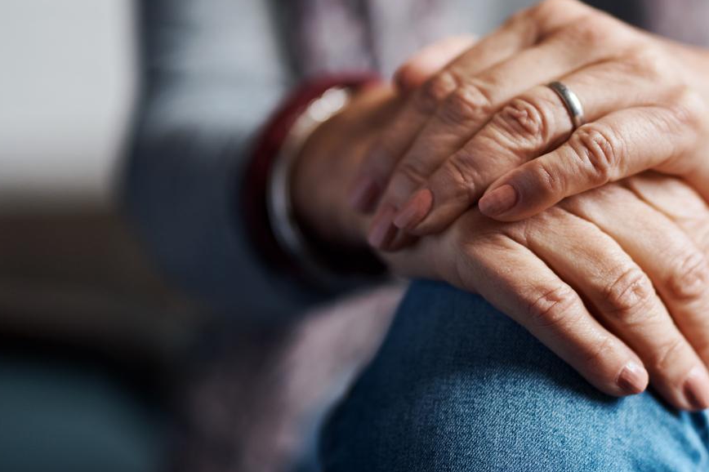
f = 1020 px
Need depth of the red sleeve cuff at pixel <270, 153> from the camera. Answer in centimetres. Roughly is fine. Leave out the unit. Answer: 39
